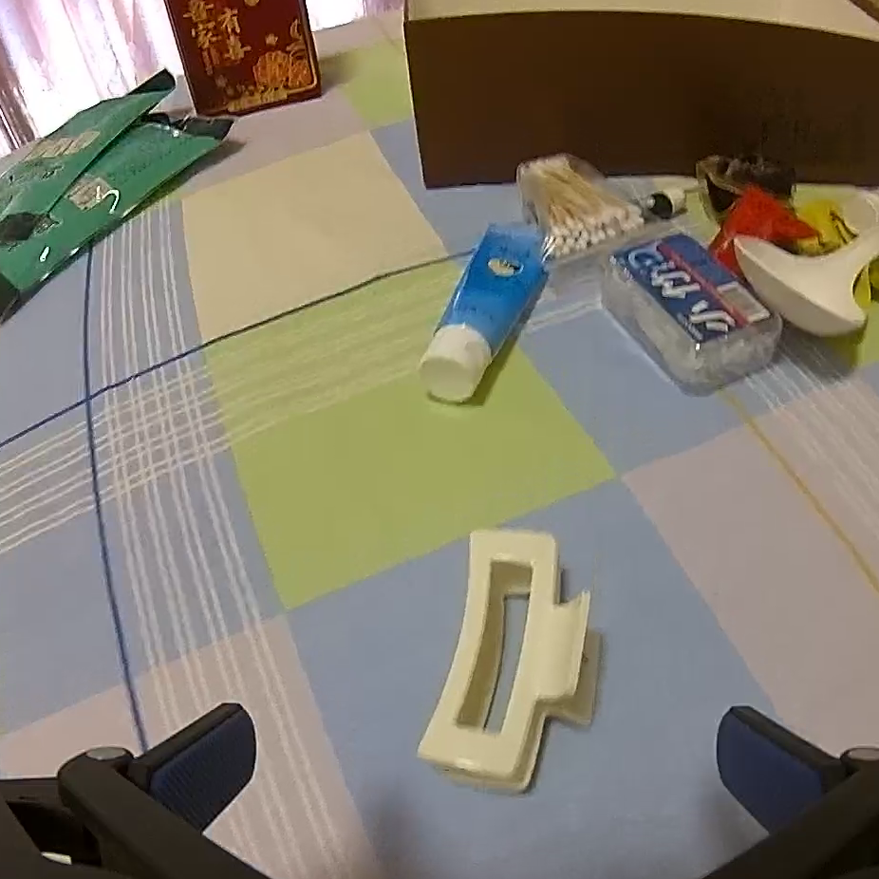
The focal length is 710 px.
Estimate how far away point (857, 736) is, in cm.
22.5
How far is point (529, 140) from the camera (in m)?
0.377
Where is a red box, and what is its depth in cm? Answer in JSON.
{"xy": [235, 1], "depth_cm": 39.6}
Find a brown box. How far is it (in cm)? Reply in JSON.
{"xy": [631, 53], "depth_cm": 32.4}
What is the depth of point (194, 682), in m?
0.253
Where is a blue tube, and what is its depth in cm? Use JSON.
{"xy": [504, 275], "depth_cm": 34.2}
